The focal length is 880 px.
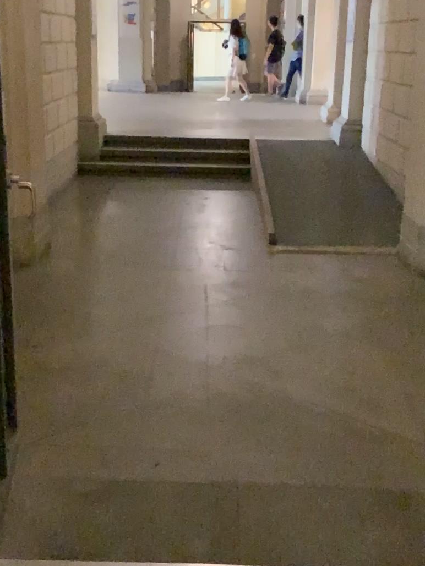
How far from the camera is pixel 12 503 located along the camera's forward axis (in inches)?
115

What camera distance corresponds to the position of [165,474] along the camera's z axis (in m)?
3.17

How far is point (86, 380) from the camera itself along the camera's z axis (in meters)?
4.00

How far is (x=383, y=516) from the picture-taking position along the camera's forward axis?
2914 millimetres

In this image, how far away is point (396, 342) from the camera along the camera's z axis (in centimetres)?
457

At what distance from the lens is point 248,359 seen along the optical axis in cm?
429

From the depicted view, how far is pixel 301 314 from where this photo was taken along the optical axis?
16.3ft

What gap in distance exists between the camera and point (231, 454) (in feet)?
11.0

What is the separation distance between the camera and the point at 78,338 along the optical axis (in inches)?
178
